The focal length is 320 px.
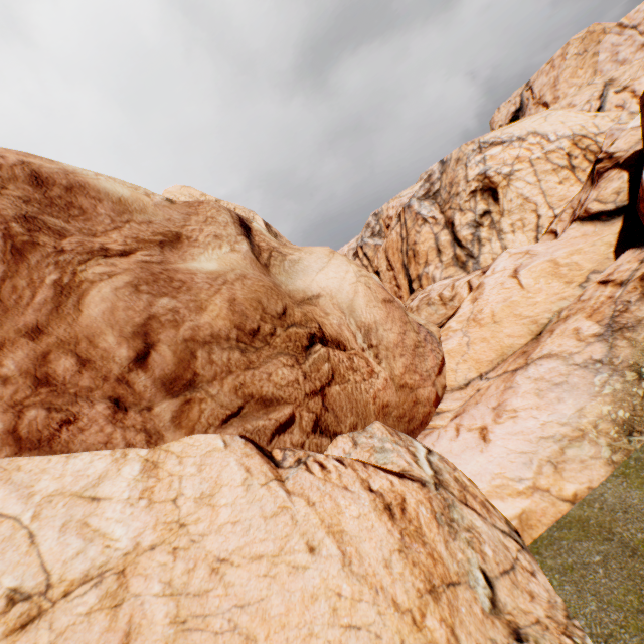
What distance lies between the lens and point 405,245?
31750mm

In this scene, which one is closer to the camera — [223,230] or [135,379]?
[135,379]

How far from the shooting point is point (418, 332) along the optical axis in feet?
39.4

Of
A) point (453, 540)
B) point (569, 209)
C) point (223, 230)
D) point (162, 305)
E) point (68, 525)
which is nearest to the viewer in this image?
point (68, 525)

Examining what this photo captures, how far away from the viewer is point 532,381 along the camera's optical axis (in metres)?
9.60

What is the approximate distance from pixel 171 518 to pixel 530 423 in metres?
8.69

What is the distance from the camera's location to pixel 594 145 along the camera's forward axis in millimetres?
21094

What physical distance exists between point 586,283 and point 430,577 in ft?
37.9

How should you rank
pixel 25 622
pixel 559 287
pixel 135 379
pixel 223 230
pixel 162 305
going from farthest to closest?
1. pixel 559 287
2. pixel 223 230
3. pixel 162 305
4. pixel 135 379
5. pixel 25 622

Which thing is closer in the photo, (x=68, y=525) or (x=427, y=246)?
(x=68, y=525)

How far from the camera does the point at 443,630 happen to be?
14.7 ft

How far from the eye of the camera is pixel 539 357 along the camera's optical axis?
9758 millimetres

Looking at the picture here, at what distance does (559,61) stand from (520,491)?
8903 cm

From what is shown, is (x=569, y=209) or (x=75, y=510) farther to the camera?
(x=569, y=209)

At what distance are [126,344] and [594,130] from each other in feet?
96.8

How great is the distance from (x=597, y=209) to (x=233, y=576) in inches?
657

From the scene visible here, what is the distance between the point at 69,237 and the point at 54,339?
265cm

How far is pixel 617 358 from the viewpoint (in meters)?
8.32

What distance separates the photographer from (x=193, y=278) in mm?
8117

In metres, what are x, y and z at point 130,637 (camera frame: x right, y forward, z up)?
(-2.33, 3.92, -3.84)

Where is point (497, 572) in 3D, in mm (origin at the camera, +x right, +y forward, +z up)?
(3082, 5652, -4389)

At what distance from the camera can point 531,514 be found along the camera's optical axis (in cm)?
726

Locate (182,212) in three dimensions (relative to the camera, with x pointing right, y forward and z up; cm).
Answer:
(-417, 964, 327)
